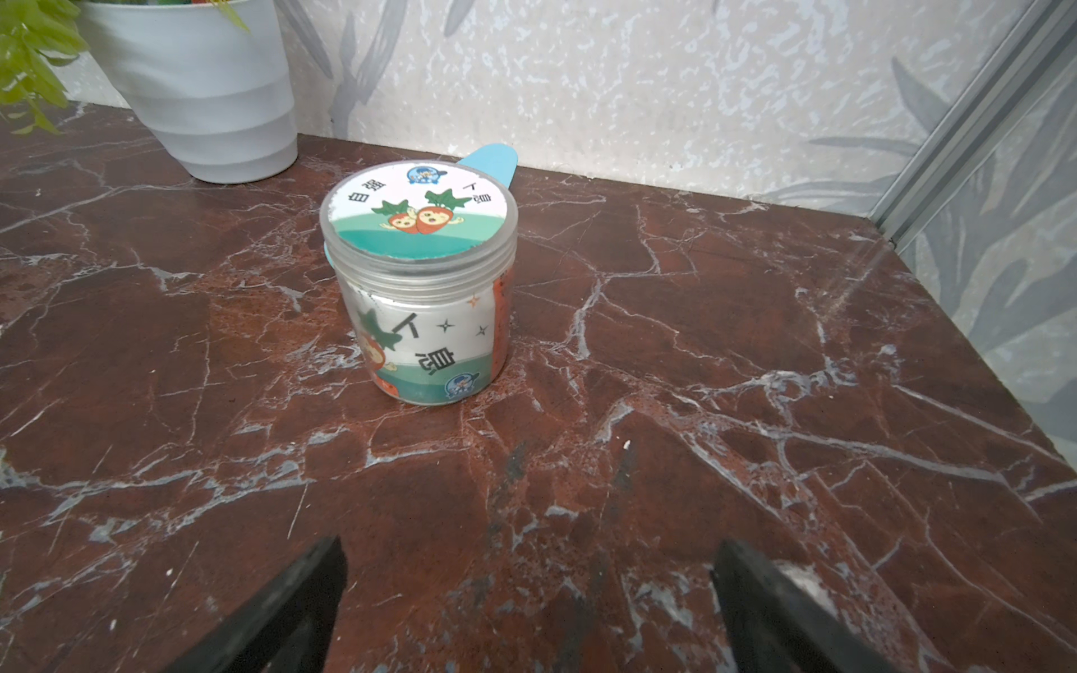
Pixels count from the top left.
**Of the labelled jar and the white pot, which is a longer way from the camera?**
the white pot

**For a two-finger grasp, how wide is the labelled jar (cm)? A rough figure will do. Say it as you would aloud.**
seven centimetres

